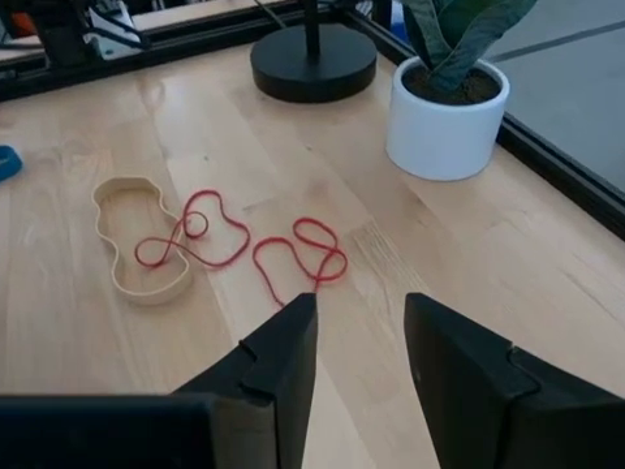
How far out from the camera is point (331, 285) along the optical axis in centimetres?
30.8

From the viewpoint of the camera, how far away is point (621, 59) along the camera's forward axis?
2186mm

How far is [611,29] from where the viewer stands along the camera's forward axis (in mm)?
2427

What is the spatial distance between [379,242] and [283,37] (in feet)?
1.090

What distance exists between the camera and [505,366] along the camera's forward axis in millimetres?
66

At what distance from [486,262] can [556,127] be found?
1.843 metres

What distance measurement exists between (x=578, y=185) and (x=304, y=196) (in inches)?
9.03

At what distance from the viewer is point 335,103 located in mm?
472

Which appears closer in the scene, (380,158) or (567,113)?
(380,158)

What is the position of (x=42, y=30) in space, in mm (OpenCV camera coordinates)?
(-309, -233, 483)

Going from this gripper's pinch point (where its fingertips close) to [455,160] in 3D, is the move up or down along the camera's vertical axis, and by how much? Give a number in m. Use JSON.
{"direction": "up", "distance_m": 0.082}

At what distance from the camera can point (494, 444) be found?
62 millimetres

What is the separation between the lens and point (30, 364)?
0.908ft

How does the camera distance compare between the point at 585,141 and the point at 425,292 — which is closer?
the point at 425,292

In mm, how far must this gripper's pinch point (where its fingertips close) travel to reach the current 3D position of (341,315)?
185

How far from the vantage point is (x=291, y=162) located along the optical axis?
406mm

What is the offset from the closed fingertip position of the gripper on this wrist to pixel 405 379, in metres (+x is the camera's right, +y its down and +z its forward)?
(0.046, 0.070, 0.150)

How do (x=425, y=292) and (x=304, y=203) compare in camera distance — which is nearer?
(x=425, y=292)

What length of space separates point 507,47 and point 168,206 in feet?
8.230

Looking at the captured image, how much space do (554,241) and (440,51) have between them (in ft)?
0.565

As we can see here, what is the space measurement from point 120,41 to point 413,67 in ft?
1.225

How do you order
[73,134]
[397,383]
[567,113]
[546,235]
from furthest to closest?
[567,113], [73,134], [546,235], [397,383]

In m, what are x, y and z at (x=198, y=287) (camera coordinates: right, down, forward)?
(-0.084, 0.039, 0.312)

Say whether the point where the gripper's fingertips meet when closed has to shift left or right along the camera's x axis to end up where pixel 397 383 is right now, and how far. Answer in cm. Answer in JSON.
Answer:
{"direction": "right", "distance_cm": 4.0}

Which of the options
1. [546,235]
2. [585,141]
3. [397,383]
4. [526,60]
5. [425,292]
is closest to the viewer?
[397,383]

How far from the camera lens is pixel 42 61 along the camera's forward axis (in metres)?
0.530

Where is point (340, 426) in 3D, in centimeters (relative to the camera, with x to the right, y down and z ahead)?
(1.6, 11.1, 24.2)
